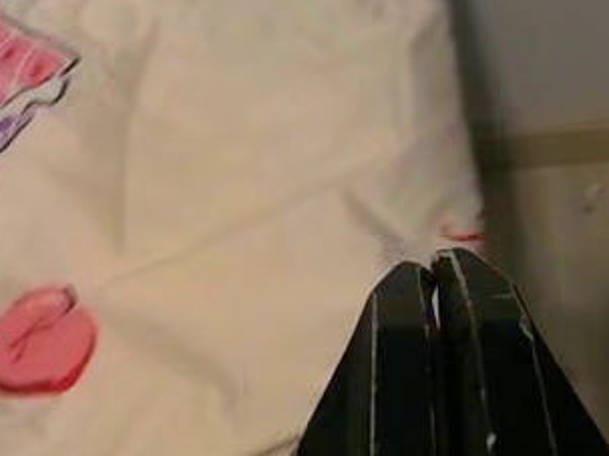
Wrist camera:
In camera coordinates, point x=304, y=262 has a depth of 16.7 in.
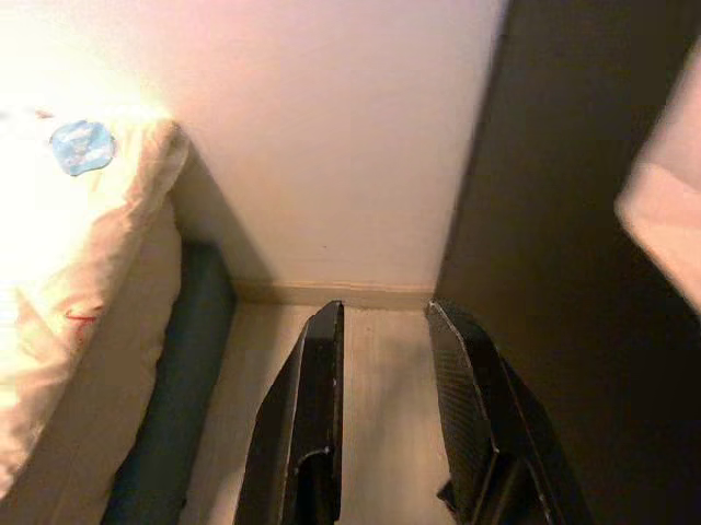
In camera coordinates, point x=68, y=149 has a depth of 23.5 in.
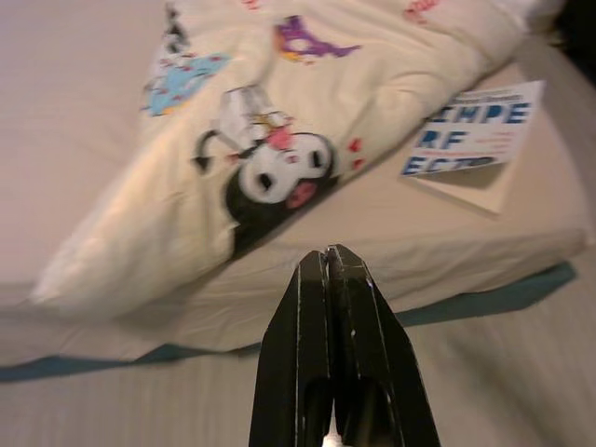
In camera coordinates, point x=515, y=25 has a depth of 23.5 in.
